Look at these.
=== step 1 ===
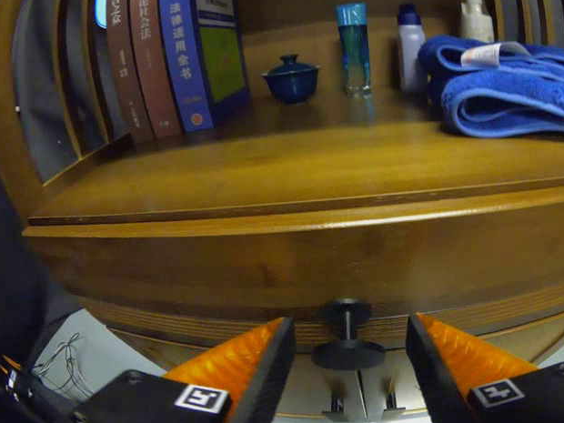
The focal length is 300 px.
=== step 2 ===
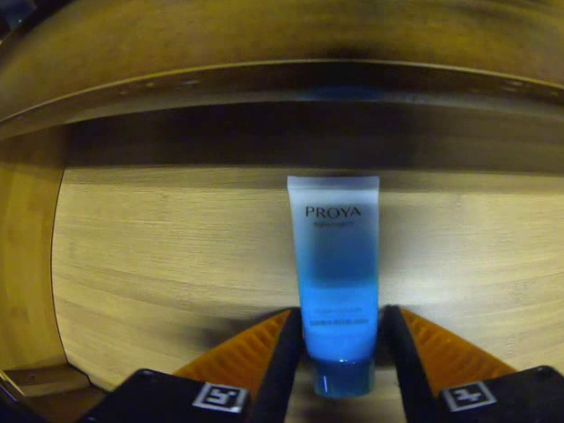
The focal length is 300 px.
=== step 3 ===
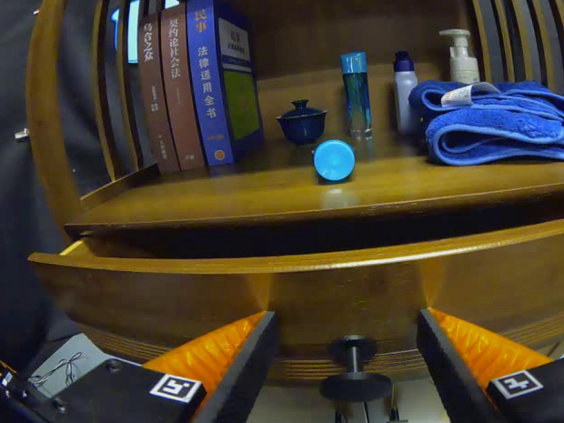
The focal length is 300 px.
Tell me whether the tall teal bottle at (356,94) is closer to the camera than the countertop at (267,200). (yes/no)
No.
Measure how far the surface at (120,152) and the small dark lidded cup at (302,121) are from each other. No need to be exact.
The straight-line distance between the surface at (120,152) and the small dark lidded cup at (302,121) is 24 centimetres.
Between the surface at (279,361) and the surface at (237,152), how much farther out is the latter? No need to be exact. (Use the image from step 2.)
The depth of the surface at (237,152) exceeds that of the surface at (279,361) by 5 centimetres.
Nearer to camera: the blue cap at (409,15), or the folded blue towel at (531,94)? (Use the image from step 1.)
Comparing the blue cap at (409,15) with the folded blue towel at (531,94), the nearer to the camera is the folded blue towel.
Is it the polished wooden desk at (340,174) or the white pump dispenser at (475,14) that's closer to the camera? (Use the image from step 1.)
Of the white pump dispenser at (475,14) and the polished wooden desk at (340,174), the one nearer the lens is the polished wooden desk.
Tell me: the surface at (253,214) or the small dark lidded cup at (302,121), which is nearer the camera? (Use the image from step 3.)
Comparing the surface at (253,214) and the small dark lidded cup at (302,121), the smaller distance from the camera belongs to the surface at (253,214).
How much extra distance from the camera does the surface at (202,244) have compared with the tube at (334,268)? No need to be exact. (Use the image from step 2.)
Behind the tube at (334,268), at a greater camera distance, sits the surface at (202,244), by 4 centimetres.
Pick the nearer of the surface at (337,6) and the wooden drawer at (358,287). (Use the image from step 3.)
Comparing the surface at (337,6) and the wooden drawer at (358,287), the smaller distance from the camera belongs to the wooden drawer at (358,287).
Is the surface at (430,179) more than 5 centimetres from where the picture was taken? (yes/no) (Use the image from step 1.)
Yes.
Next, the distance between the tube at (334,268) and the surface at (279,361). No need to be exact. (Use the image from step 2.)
The 3D distance between the tube at (334,268) and the surface at (279,361) comes to 5 centimetres.
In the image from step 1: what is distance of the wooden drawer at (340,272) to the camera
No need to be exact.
The camera is separated from the wooden drawer at (340,272) by 13 centimetres.
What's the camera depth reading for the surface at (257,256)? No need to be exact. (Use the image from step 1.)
The camera's distance to the surface at (257,256) comes out to 13 centimetres.
